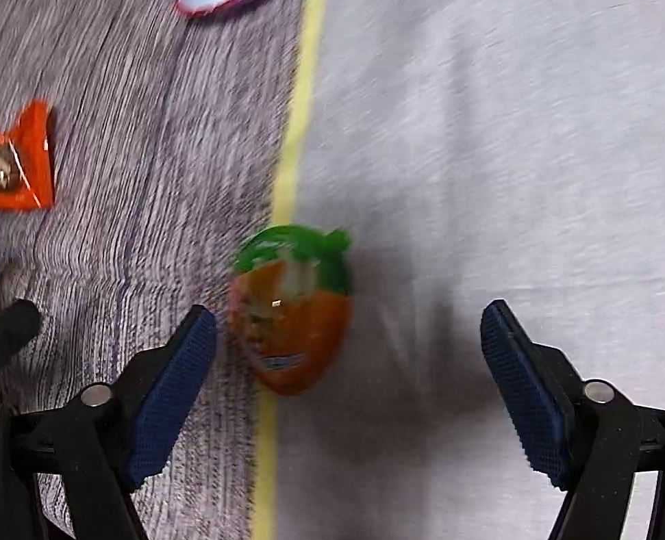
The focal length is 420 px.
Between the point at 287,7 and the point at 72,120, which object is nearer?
the point at 287,7

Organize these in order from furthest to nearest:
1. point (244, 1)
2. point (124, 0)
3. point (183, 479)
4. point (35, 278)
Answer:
point (124, 0) > point (35, 278) > point (244, 1) > point (183, 479)

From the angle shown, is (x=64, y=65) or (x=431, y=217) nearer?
(x=431, y=217)

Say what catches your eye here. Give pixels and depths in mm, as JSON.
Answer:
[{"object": "cloth", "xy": [527, 67], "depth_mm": 165}, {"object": "carrot wrapper", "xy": [290, 306], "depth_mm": 158}]

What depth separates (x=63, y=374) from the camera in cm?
20.5

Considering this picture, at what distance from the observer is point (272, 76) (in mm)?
204

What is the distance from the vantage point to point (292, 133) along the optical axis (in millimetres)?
193

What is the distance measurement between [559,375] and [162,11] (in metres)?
0.306

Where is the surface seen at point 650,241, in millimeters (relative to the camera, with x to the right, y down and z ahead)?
(135, -6, 142)

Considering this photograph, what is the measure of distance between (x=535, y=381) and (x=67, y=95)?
0.333m

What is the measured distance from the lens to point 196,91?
21.4cm

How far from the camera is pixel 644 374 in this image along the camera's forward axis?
5.38 inches

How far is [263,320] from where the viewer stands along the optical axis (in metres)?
0.159

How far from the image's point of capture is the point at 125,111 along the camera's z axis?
229mm

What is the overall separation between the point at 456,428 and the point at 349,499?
54 mm

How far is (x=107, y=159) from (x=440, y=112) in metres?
0.195

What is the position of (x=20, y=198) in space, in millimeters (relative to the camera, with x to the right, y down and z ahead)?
(-211, -38, 225)

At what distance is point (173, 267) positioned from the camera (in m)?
0.197
